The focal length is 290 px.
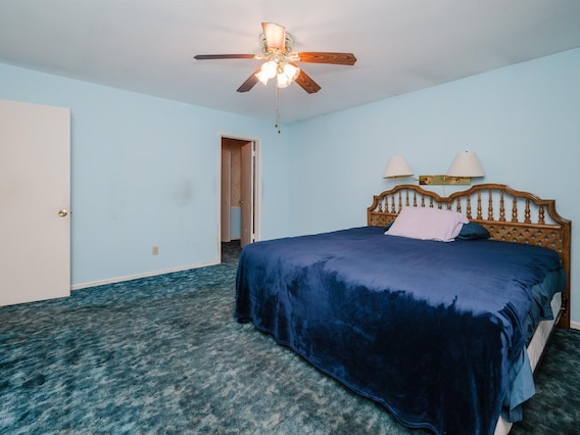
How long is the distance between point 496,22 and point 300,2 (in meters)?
1.47

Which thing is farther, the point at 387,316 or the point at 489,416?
the point at 387,316

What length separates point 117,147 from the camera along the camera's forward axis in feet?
12.0

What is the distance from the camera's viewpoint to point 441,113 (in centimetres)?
337

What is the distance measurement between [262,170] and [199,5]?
10.5 ft

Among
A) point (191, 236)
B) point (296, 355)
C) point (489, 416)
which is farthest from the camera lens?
point (191, 236)

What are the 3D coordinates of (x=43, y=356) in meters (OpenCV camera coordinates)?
(-1.67, 0.94, 1.99)

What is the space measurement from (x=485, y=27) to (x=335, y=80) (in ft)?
4.67

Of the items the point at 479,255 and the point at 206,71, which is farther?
the point at 206,71

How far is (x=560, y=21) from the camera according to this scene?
213cm

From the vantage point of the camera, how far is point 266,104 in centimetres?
420

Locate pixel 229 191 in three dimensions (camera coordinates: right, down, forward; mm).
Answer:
(-1474, -630, 7109)

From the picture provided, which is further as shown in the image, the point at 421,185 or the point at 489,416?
the point at 421,185

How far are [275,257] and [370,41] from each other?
6.36 feet

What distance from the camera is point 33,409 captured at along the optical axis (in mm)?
1498

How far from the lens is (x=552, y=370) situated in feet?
6.19

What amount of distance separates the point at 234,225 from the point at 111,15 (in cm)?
536

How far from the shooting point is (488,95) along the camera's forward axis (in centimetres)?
300

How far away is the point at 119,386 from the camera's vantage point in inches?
66.5

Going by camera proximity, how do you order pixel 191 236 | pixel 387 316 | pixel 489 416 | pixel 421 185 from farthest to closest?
pixel 191 236
pixel 421 185
pixel 387 316
pixel 489 416

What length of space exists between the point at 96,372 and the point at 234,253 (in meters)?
3.70

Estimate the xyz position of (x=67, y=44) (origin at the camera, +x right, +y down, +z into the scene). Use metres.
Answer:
(-1.92, -1.50, 2.54)

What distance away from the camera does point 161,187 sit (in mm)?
4047
